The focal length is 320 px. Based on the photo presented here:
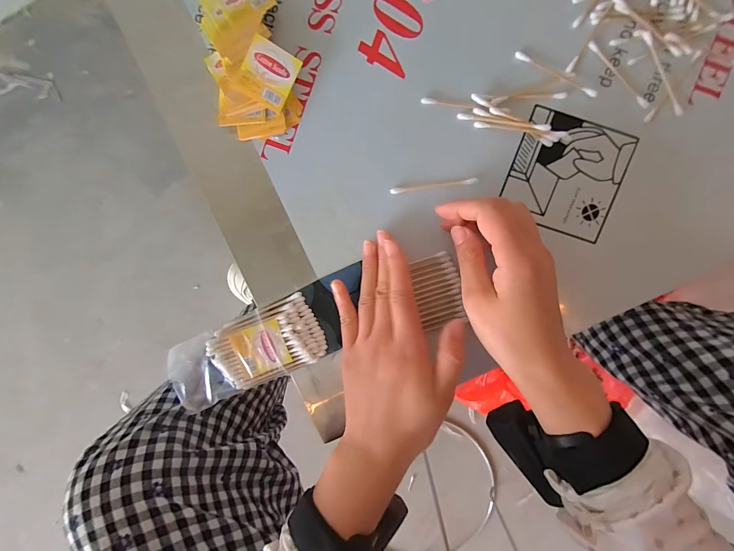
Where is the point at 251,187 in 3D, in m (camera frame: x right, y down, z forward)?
(-0.098, -0.075, 0.275)

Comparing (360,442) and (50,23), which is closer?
(360,442)

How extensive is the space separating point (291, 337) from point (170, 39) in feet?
0.867

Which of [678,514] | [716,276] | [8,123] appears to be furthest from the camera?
[8,123]

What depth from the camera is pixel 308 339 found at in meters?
0.274

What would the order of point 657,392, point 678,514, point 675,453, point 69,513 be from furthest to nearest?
point 657,392, point 69,513, point 675,453, point 678,514

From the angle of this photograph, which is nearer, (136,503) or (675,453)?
(675,453)

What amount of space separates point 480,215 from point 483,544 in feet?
2.725

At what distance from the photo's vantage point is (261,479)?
33.2 cm

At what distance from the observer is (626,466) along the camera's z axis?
0.608 ft

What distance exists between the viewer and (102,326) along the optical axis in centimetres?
76.2

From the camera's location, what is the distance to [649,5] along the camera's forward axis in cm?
25.2

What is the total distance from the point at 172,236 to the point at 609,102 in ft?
2.575

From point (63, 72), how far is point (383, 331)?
1.003m

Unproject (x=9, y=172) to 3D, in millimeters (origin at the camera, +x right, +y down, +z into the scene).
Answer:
(-752, -217, 678)

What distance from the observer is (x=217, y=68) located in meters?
0.259

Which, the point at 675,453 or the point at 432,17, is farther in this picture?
the point at 432,17

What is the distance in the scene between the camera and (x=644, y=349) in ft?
0.983

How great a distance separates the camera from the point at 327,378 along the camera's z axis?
0.932ft

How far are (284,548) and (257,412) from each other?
0.647 feet

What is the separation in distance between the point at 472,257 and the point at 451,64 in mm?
163

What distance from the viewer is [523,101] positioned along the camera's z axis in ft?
0.858

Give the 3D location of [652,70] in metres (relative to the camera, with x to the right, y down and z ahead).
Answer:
(0.230, -0.165, 0.259)
